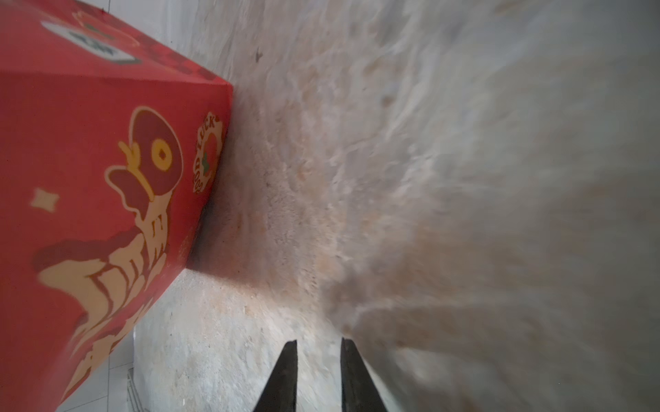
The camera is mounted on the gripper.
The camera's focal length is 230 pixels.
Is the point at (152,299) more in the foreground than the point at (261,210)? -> No.
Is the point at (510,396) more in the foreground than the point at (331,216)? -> Yes.
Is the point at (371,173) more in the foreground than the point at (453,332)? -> No.
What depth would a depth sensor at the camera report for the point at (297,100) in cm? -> 13.3
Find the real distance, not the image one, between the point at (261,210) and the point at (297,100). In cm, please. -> 7.0
